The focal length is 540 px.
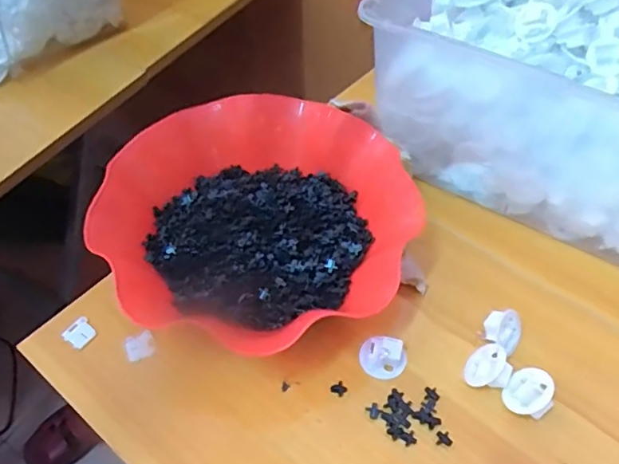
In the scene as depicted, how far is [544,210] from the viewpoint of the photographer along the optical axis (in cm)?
43.5

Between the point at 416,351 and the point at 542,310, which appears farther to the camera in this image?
the point at 542,310

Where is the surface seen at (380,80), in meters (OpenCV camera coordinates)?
(0.054, -0.114, 0.422)

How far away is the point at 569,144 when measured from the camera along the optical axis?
43.8 cm

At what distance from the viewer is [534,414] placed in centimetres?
33.9

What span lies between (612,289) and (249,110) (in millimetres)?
320

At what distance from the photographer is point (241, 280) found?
38.5 cm

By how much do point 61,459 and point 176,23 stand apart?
59.7 cm

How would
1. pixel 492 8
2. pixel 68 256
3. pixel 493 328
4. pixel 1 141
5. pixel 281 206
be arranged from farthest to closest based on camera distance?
pixel 68 256 > pixel 1 141 > pixel 492 8 > pixel 281 206 > pixel 493 328

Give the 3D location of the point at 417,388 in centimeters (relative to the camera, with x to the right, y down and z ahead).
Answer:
(7.3, 10.6, 36.0)

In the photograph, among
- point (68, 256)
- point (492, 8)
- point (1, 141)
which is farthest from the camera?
point (68, 256)

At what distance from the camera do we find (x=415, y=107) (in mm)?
420

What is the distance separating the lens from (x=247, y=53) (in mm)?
742

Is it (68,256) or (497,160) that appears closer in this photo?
(497,160)

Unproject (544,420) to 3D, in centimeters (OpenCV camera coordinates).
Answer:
(15.2, 12.2, 34.7)

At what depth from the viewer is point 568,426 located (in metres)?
0.345

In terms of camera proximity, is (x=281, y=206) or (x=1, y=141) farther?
(x=1, y=141)

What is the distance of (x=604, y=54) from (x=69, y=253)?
27.86 inches

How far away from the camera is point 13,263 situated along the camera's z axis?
850 millimetres

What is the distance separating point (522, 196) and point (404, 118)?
0.361 ft

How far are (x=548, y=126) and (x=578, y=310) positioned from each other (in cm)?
14.7

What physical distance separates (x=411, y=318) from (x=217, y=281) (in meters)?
0.142

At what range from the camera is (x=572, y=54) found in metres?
0.459
